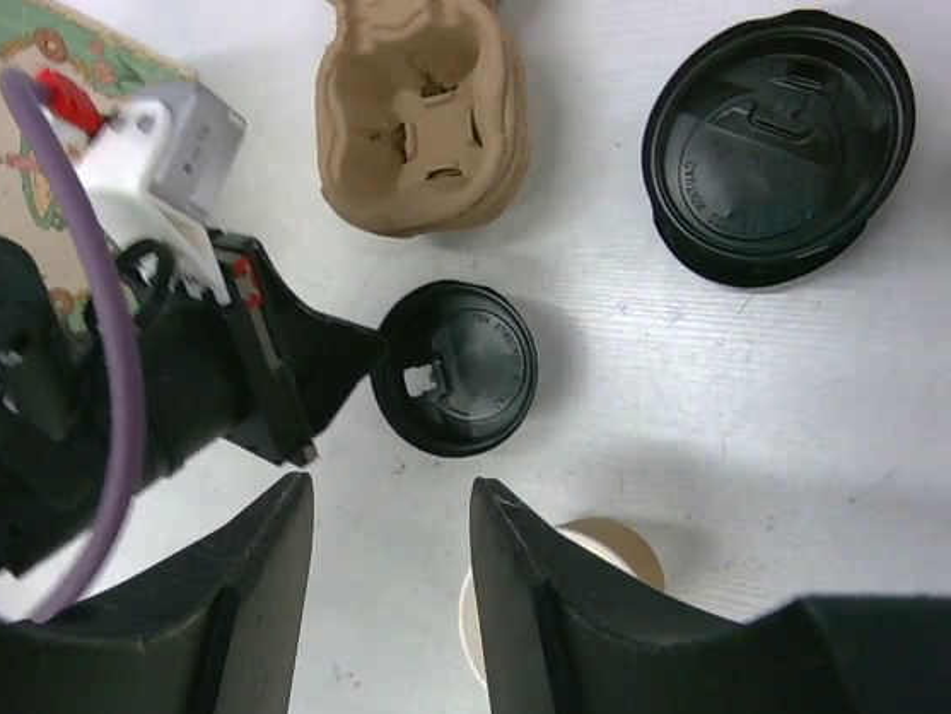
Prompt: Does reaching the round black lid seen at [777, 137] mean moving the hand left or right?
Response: right

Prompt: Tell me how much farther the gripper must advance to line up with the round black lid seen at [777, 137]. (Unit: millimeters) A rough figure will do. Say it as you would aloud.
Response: one hundred sixty-five millimetres

